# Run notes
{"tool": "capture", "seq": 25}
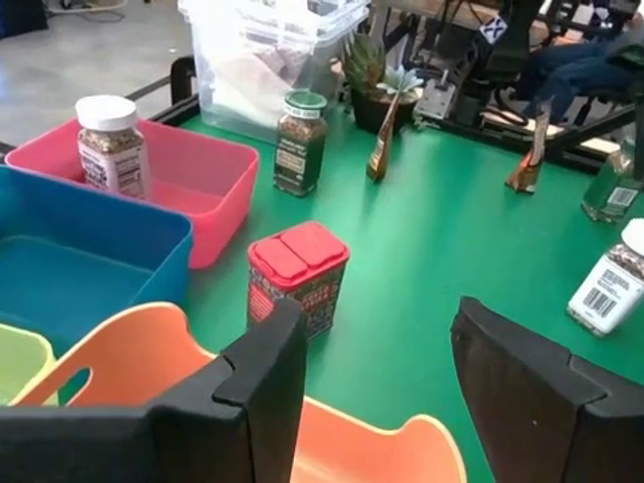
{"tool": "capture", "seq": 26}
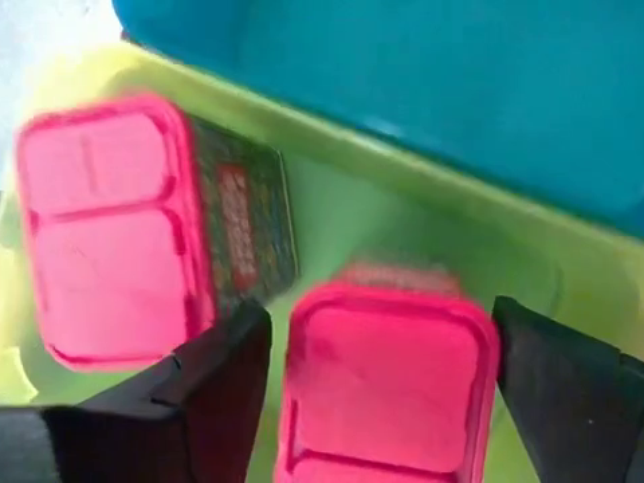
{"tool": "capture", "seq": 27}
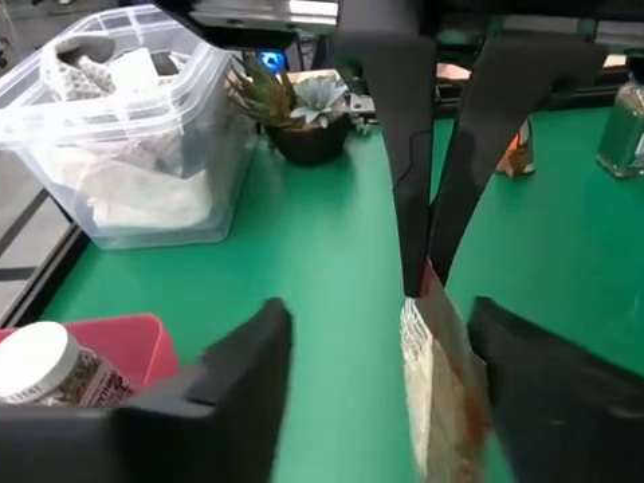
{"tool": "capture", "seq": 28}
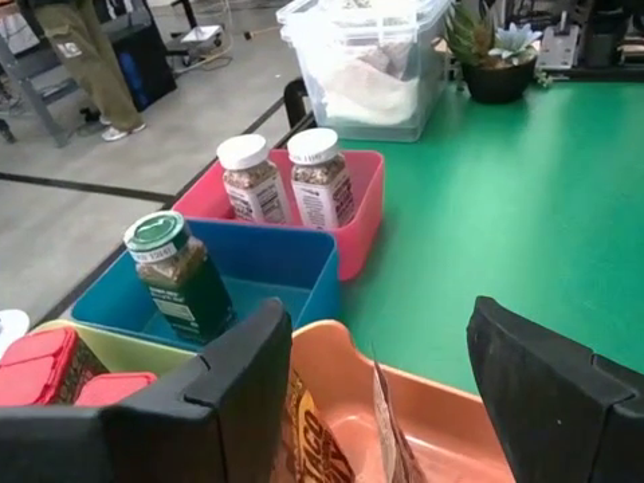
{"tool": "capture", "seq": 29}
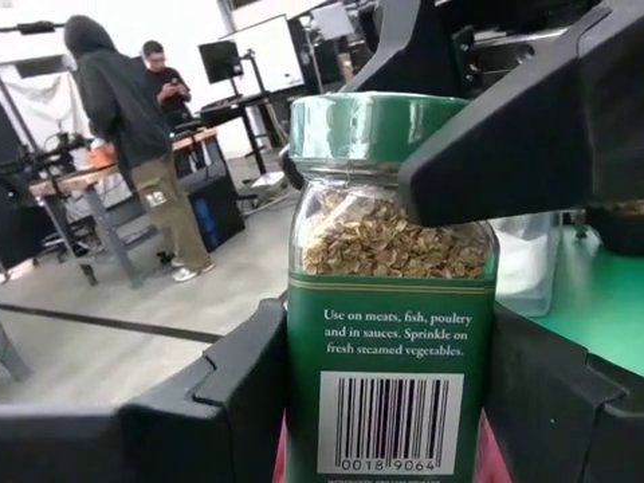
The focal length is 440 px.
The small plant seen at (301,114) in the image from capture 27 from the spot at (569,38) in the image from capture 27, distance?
~412 mm
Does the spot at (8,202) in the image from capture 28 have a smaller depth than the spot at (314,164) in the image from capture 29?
no
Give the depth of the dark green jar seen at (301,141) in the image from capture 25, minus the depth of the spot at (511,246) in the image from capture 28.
65 mm
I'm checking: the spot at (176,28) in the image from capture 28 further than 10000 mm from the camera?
no
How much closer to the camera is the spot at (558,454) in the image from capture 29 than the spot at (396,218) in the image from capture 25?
460 mm
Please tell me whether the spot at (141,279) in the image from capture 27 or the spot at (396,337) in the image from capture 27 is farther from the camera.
the spot at (141,279) in the image from capture 27
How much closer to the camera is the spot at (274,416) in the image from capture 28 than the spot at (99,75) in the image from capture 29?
2844 mm
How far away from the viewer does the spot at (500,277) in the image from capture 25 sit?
~462 mm
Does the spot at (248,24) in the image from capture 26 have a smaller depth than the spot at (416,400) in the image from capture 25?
yes
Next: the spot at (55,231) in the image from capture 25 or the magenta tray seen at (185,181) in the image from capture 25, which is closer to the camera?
the spot at (55,231) in the image from capture 25
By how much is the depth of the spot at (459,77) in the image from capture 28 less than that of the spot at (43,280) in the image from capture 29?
3947 mm
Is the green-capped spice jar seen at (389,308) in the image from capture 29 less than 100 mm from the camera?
yes
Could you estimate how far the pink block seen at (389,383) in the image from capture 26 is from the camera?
~88 mm
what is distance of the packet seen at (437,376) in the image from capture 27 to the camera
~108 mm
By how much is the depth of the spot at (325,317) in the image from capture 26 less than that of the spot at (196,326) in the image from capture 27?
310 mm
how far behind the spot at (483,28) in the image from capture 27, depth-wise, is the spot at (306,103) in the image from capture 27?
~389 mm
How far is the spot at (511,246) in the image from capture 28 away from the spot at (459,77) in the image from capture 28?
~396 mm
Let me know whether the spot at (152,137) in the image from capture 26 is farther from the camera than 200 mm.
no
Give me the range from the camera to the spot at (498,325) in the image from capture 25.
~85 mm
